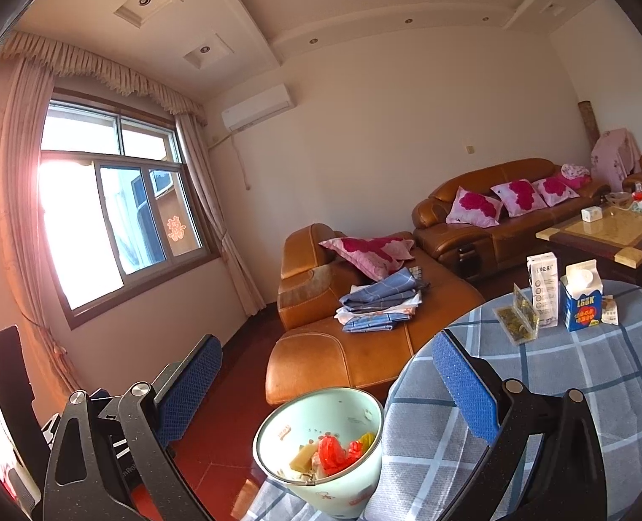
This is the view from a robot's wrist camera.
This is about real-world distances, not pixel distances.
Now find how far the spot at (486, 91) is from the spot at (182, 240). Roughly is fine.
12 ft

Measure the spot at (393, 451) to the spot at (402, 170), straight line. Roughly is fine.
9 ft

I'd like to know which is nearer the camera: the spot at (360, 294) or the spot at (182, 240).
the spot at (360, 294)

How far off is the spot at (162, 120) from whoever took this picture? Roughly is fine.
7 ft

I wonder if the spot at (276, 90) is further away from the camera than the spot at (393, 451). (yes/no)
yes

